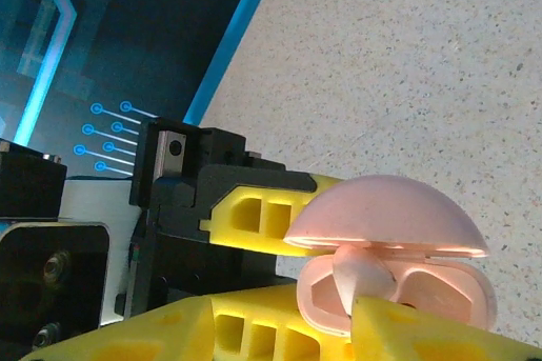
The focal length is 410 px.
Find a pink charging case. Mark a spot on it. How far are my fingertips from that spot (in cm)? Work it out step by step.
Where the fingertips would meet: at (282, 316), depth: about 9.3 cm
Pink charging case: at (390, 227), depth: about 8.9 cm
Ahead = object depth - fingertip depth = 8.9 - 9.3 = -0.4 cm
Right of the fingertips: about 2.3 cm
Down from the fingertips: about -2.1 cm
Straight-line distance = sqrt(ahead^2 + right^2 + down^2) = sqrt((-0.4)^2 + 2.3^2 + (-2.1)^2) = 3.1 cm
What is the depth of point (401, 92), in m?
0.36
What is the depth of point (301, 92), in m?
0.46
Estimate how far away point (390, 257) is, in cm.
9.8
